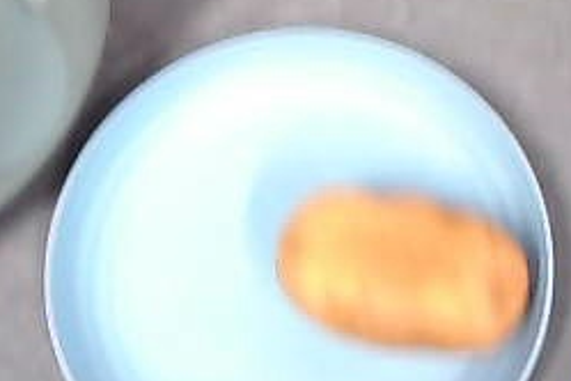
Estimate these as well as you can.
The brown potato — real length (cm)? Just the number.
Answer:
9.0
